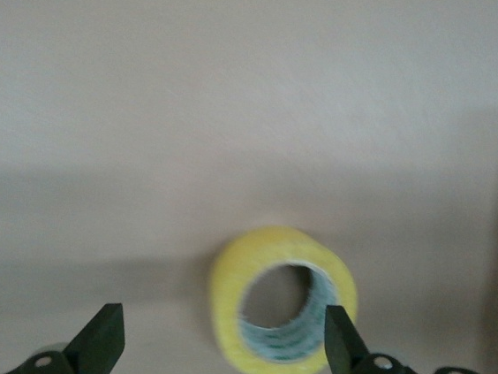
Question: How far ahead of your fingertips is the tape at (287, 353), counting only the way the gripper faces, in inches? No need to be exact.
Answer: approximately 4in

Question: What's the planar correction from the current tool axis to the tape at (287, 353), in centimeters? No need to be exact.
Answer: 4cm to the right and 7cm down

